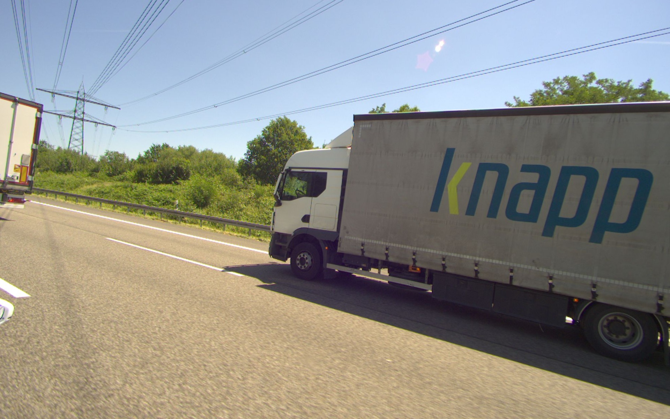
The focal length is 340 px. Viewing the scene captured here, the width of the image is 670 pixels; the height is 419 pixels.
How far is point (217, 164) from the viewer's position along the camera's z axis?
69.7 m

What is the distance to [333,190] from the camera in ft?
26.0

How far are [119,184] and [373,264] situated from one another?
37707 millimetres

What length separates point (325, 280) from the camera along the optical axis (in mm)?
7755

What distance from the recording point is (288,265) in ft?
33.5

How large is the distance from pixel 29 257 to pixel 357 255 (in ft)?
21.5

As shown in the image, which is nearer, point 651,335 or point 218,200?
point 651,335

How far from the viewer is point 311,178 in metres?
8.33

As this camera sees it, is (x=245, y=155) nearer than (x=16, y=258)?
No

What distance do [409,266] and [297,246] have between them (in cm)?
278

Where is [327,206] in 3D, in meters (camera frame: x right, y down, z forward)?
(-0.21, -0.28, 7.97)

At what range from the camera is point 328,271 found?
25.3 ft

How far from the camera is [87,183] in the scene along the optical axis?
3788 centimetres

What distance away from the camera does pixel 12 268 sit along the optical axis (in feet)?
19.0

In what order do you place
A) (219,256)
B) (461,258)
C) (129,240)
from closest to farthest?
1. (461,258)
2. (219,256)
3. (129,240)

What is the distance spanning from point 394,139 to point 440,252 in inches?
93.3

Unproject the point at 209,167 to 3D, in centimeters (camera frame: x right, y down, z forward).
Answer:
(-2524, -980, 6851)

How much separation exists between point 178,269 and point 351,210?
13.2ft

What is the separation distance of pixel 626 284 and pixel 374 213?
4.19m

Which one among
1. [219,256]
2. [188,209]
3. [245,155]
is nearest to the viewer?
[219,256]

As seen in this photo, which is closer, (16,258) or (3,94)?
(16,258)

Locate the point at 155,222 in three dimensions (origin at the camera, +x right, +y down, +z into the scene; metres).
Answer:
(-10.36, 0.23, 19.73)

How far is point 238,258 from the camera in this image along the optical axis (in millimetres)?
10133
